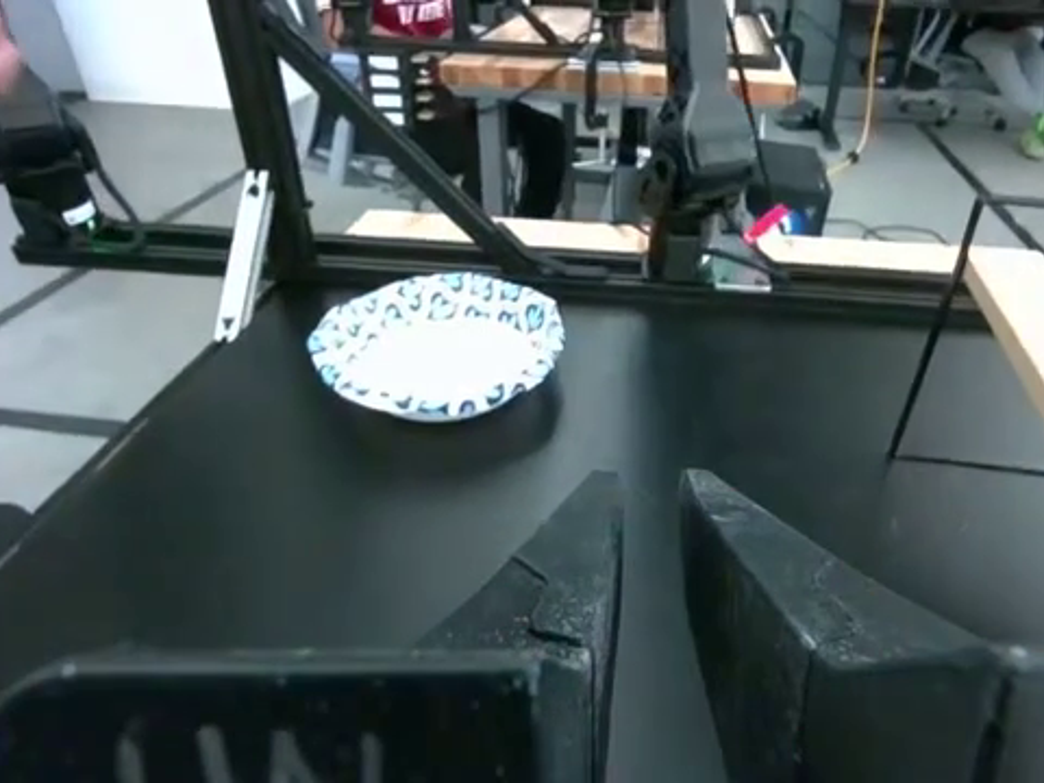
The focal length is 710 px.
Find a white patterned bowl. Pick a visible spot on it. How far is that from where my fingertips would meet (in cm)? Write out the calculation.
Where the fingertips would meet: pixel (662, 510), depth ≈ 10.9 cm
White patterned bowl: pixel (438, 346), depth ≈ 56.2 cm
Forward = object depth − fingertip depth = 56.2 − 10.9 = 45.3 cm
Right of the fingertips ≈ -13.4 cm
Down from the fingertips ≈ -5.2 cm
Distance = √(forward² + right² + down²) = √(45.3² + (-13.4)² + (-5.2)²) = 47.5 cm
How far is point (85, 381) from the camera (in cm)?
194.1
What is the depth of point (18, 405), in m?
1.850
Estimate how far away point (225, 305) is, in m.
0.590
